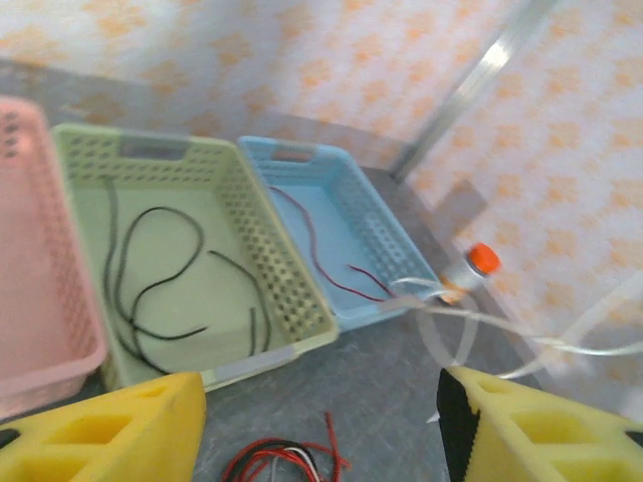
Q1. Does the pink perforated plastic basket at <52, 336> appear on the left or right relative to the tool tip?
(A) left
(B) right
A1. (A) left

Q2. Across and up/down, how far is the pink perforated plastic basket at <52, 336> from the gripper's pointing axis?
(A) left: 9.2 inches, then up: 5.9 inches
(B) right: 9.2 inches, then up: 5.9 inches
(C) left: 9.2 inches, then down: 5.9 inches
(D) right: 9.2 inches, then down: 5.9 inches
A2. (C) left: 9.2 inches, then down: 5.9 inches

